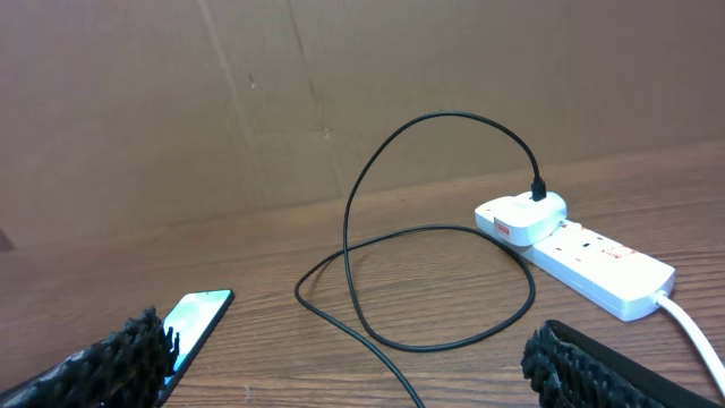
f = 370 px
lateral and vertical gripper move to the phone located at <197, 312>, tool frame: left 196 mm, then down 231 mm
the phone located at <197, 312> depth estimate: 439 mm
